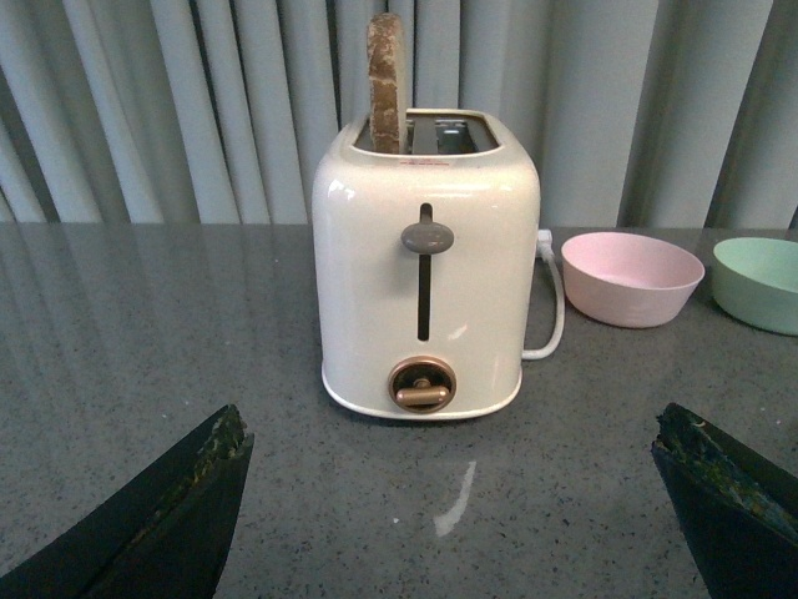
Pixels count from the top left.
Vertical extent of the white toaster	16 cm
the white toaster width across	12 cm
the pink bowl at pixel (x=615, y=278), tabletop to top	4 cm
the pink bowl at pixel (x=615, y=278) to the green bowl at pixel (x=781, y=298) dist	13 cm
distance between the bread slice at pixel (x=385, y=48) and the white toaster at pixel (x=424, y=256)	13 cm
